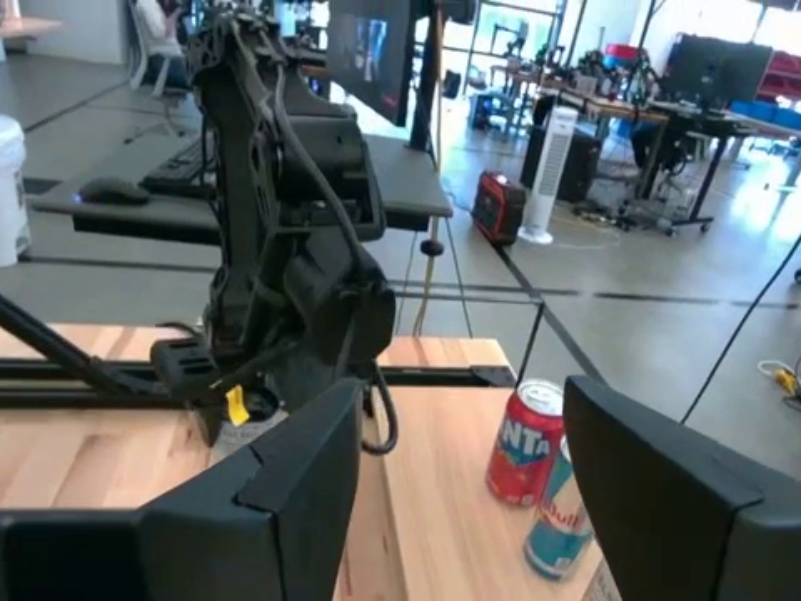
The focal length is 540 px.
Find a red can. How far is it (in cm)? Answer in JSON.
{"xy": [531, 428], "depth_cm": 50.6}
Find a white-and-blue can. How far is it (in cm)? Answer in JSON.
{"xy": [561, 535], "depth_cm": 45.6}
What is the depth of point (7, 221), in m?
2.430
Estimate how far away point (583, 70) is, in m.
4.629
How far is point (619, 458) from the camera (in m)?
0.082
